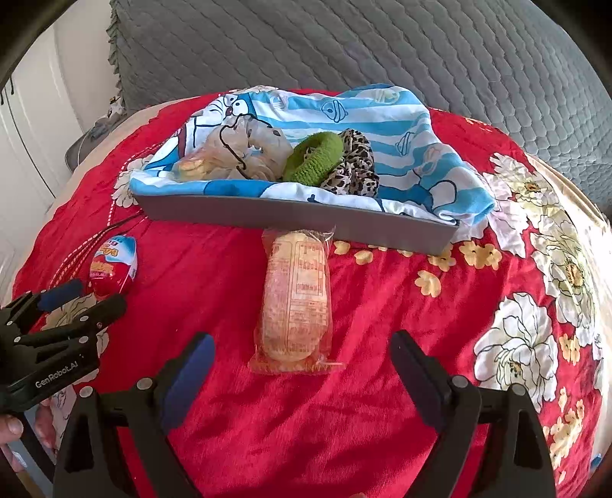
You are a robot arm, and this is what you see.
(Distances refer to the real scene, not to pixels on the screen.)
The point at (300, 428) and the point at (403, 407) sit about 62 millimeters from each other.
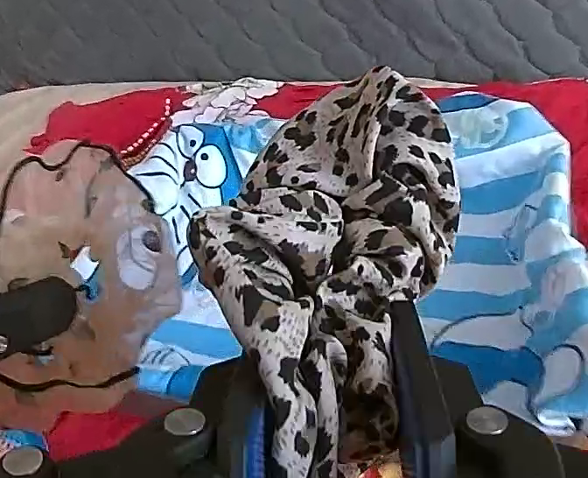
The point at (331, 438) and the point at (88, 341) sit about 106 millimeters from each other.
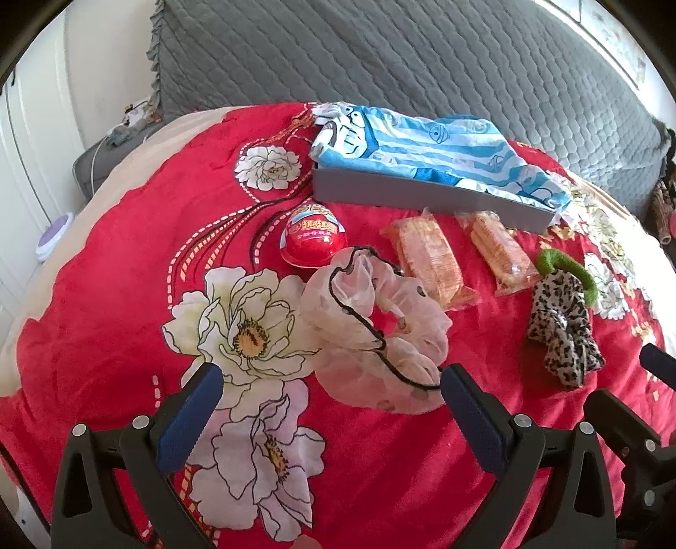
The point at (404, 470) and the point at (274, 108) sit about 588 millimeters from each other.
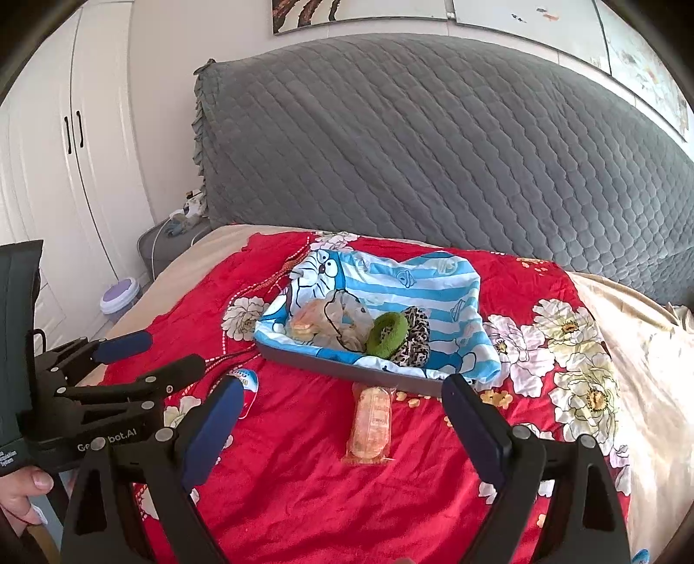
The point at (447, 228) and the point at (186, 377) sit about 641 millimeters from each other.
